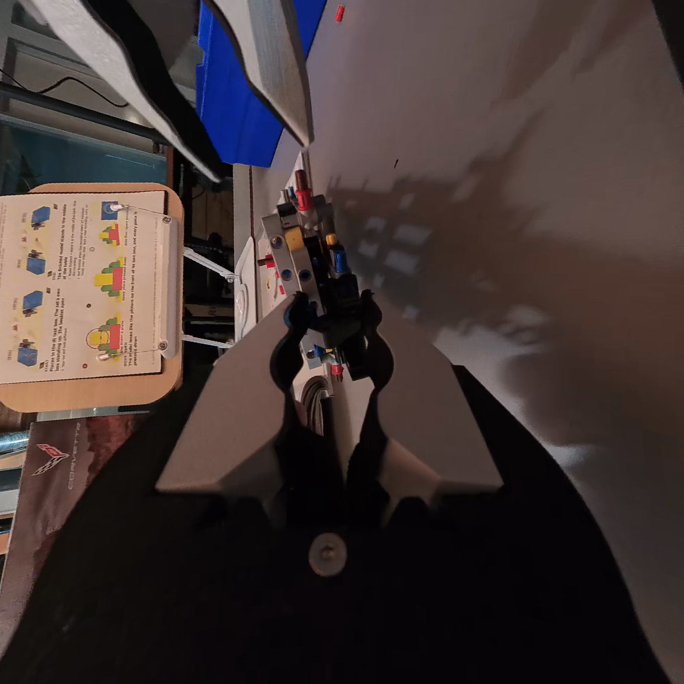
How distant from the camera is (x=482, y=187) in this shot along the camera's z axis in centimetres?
15.3

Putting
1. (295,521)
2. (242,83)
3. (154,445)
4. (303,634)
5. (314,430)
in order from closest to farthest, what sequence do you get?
(303,634) < (154,445) < (295,521) < (314,430) < (242,83)

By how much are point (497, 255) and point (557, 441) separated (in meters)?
0.082

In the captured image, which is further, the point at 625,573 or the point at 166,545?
the point at 625,573

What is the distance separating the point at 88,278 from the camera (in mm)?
448

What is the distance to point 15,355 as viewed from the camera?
42.1 cm

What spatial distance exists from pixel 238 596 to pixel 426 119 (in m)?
0.229

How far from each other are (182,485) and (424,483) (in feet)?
0.161

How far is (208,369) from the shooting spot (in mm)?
93

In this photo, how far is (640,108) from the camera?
10.3 centimetres

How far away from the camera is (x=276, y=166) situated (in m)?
0.445

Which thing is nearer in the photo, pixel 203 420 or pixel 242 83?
pixel 203 420

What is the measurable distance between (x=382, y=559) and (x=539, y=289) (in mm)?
122

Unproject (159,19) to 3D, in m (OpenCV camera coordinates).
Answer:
(-0.070, -0.124, 0.117)

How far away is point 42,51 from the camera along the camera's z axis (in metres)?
3.424

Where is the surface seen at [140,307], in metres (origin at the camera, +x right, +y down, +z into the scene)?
(-0.291, -0.051, 0.446)

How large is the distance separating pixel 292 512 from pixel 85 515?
20.4 cm

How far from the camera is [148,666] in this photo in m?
0.040

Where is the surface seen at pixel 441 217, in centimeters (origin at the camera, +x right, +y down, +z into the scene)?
(5.5, -7.0, 17.5)

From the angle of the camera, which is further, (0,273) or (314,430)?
(0,273)

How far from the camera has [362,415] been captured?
24.1 centimetres

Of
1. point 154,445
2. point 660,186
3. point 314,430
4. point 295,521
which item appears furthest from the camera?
point 314,430

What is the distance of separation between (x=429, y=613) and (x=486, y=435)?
4.0cm
